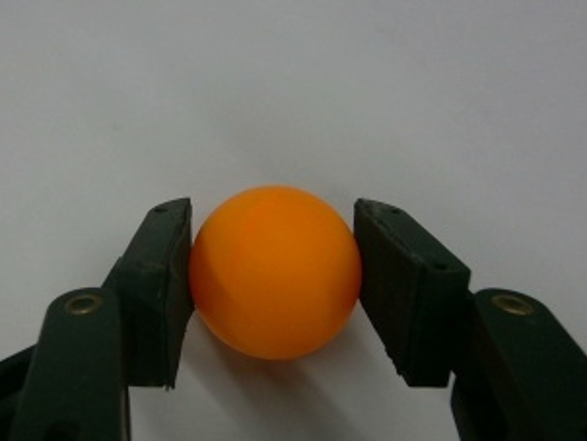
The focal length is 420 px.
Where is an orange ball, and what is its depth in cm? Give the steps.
Pixel: (275, 274)
Endpoints: (275, 187), (275, 360)
Span in the image = 360 - 187 = 173 px
Actual span ~ 3.4 cm
Depth = focal length * actual span / span in the image = 420 * 3.4 / 173 = 8.3 cm
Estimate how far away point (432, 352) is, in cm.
7.3
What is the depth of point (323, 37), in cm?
15.4
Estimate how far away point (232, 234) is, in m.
0.080
